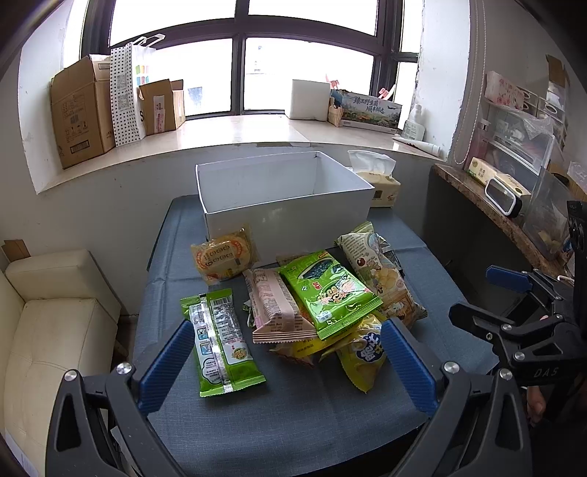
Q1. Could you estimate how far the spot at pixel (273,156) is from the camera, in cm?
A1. ~46.3 centimetres.

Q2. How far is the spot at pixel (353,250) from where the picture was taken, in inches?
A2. ~12.5 inches.

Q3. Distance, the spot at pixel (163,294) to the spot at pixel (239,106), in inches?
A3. ~36.2 inches.

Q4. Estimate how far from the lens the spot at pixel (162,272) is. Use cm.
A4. ~34.7 centimetres.

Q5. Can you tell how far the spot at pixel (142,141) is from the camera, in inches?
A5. ~22.6 inches.

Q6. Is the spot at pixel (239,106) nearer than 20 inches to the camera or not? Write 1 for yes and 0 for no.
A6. 0

